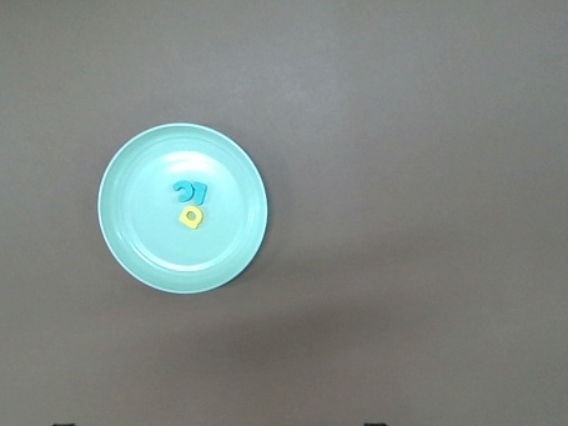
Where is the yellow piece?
On the plate, next to the blue pieces
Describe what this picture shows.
Seen from above, a light turquoise plate holding a few small blue and yellow letter-like pieces sits on a plain grey-brown surface.
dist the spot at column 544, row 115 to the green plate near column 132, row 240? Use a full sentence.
A straight line from the spot at column 544, row 115 to the green plate near column 132, row 240 would be 50.2 cm long.
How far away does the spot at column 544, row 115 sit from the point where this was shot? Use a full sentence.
Judging by eye, the spot at column 544, row 115 is 58.2 cm from the camera.
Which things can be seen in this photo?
A round plate, two blue pieces and one yellow piece are on a grey-brown surface.
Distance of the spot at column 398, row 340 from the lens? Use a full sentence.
The scene depth at the spot at column 398, row 340 is 60.3 cm.
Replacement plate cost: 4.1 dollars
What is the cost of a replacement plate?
4.1 dollars
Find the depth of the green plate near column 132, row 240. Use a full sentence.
In camera coordinates, the green plate near column 132, row 240 has a depth of 57.2 cm.
